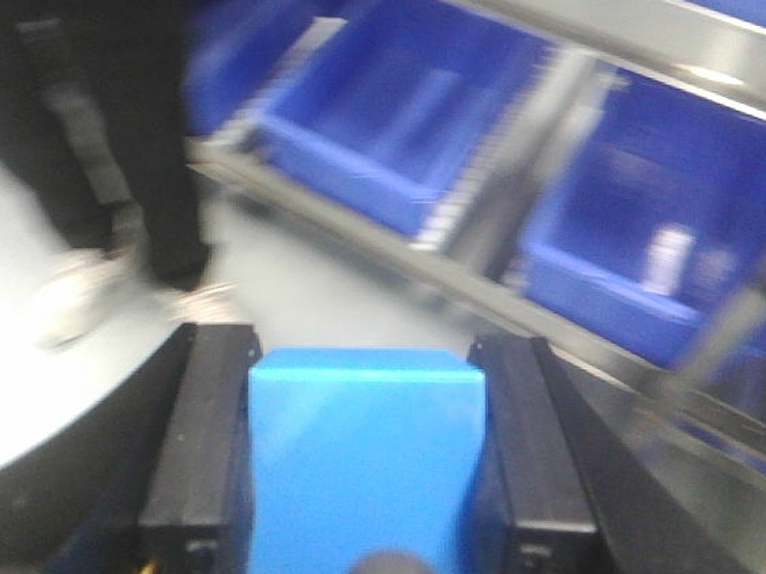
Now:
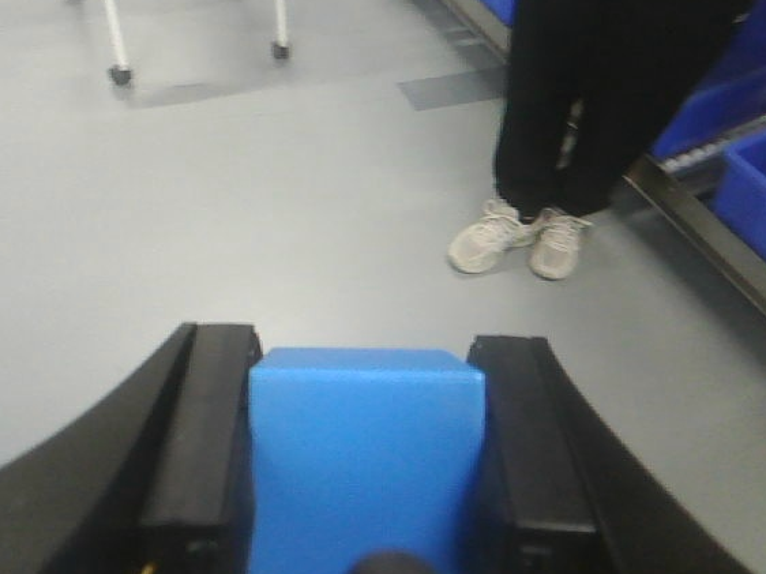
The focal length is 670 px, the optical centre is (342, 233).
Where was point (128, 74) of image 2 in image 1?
hidden
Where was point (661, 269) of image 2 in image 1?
hidden
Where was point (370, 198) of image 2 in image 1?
hidden
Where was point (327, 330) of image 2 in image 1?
[325, 331]
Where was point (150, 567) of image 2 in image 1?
on the gripper
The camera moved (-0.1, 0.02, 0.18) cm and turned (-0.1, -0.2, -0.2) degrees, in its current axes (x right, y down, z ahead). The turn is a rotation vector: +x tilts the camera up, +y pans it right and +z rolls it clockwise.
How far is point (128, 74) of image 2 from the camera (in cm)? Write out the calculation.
Same point in image 1: hidden, so can't triangulate
Estimated depth ~ 170.1 cm
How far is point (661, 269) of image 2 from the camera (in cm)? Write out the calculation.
Same point in image 1: hidden, so can't triangulate
Estimated depth ~ 148.8 cm
